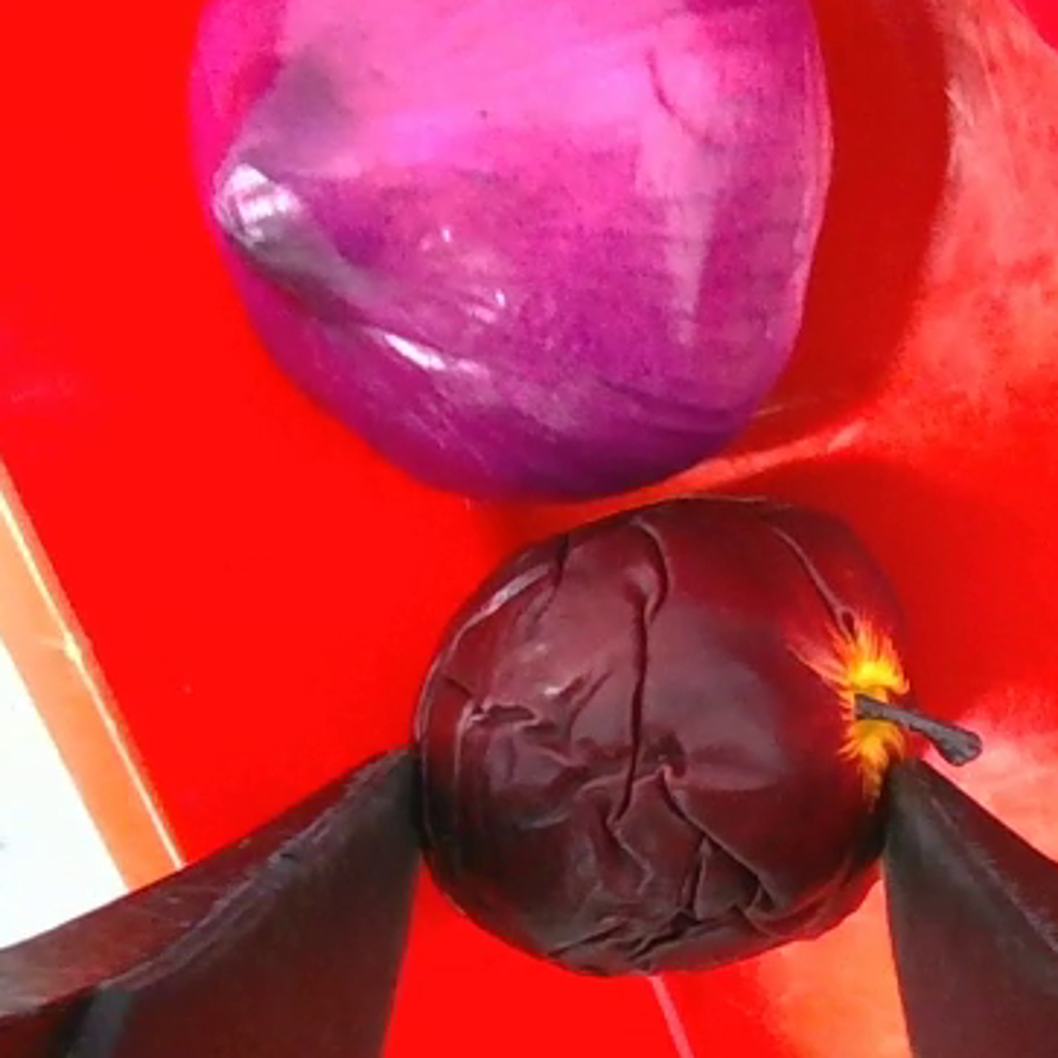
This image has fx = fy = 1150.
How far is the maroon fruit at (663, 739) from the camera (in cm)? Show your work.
True size ≈ 5.4 cm
Edge pixels: (638, 511), (689, 969)
Apparent size = √((689 − 638)² + (969 − 511)²) = 461 px
Distance from the camera = focal length × true size ÷ apparent size = 1150 × 5.4 ÷ 461 = 13.5 cm
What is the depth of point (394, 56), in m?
0.10
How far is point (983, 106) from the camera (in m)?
0.14
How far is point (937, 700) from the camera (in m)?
0.17
